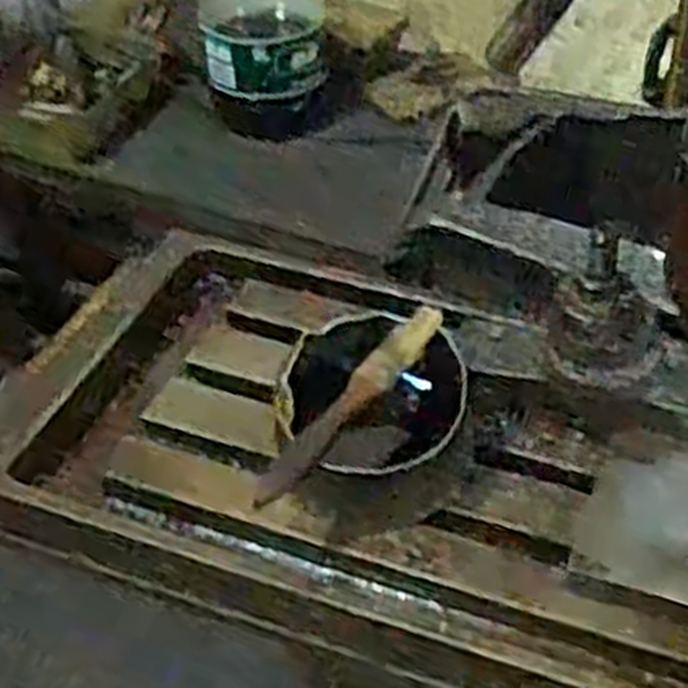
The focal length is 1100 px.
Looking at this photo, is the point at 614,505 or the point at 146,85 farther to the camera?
the point at 146,85

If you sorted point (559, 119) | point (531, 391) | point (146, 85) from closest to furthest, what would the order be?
1. point (531, 391)
2. point (559, 119)
3. point (146, 85)

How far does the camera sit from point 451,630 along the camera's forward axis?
546 mm

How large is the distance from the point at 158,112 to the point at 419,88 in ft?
1.476

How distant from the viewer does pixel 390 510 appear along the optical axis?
0.601 metres

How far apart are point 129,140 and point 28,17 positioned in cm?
56.9

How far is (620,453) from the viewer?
575 mm

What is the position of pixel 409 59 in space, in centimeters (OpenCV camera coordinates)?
(9.8, -42.0, 162.7)

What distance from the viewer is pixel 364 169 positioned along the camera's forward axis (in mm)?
1649

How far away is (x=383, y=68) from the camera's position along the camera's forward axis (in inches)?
63.48

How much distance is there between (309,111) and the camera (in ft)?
5.304

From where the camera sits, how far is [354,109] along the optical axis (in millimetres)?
1621

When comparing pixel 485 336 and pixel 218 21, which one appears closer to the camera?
pixel 485 336

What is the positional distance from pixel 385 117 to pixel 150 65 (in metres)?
0.423

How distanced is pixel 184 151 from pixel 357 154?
358 mm

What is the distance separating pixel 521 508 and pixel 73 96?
4.417ft

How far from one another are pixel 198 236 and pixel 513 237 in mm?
238

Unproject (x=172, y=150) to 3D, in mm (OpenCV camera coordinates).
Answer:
(-278, -318, 1844)

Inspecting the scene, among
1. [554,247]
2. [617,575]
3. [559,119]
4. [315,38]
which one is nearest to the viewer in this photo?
[617,575]

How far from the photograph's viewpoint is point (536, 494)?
59.1 centimetres

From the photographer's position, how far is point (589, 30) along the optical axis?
178.1 cm

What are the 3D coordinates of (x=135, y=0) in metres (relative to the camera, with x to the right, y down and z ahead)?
(-0.339, -0.564, 1.859)
